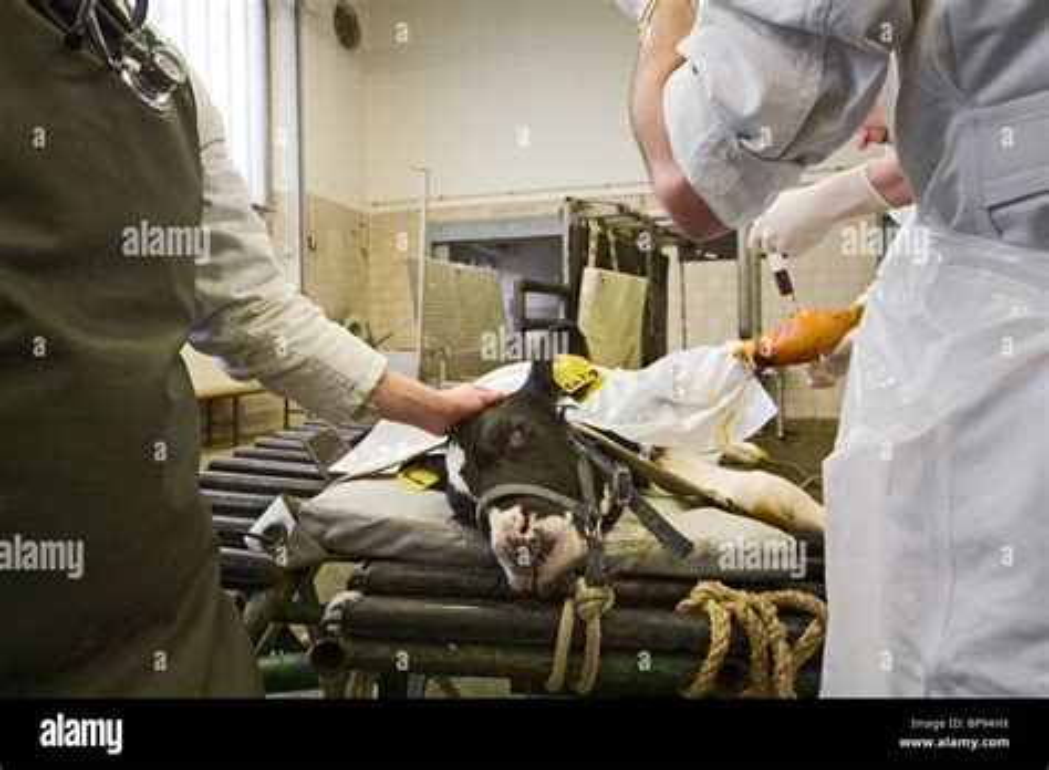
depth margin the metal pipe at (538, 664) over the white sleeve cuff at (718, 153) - 33.9 centimeters.
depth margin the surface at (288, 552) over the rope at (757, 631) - 20.3 centimeters.
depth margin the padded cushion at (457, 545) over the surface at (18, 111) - 53.1 centimeters.
